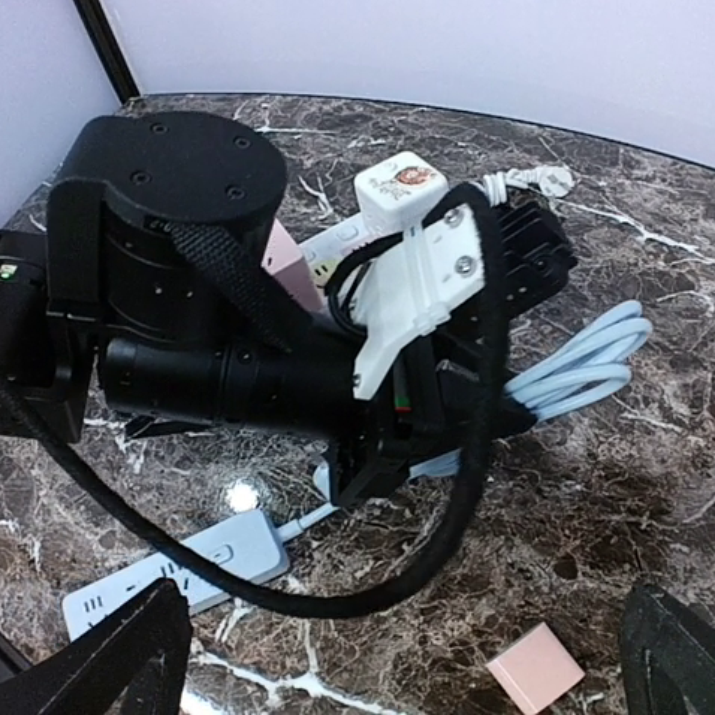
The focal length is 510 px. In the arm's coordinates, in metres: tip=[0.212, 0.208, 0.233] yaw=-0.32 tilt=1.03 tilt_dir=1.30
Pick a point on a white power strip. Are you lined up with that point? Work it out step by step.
White power strip: at (244, 543)
Spot straight below the gripper: (437, 642)
Offset right in the picture ~ -0.124 m
Offset up in the picture ~ 0.060 m
Picture right, in the arm's axes = (cos(yaw), sin(yaw)) = (cos(-0.32), sin(-0.32)) = (0.949, -0.315)
Picture up, in the arm's axes = (-sin(yaw), cos(yaw)) = (0.315, 0.949)
Move = offset right * picture right + offset up * picture up = -0.124 * (0.949, -0.315) + 0.060 * (0.315, 0.949) = (-0.099, 0.096) m
New position = tip + move = (0.212, 0.208) + (-0.099, 0.096) = (0.113, 0.304) m
Distance to move = sqrt((-0.099)**2 + 0.096**2) = 0.138 m
Lined up (within 0.02 m)? 0.138 >= 0.02, so no
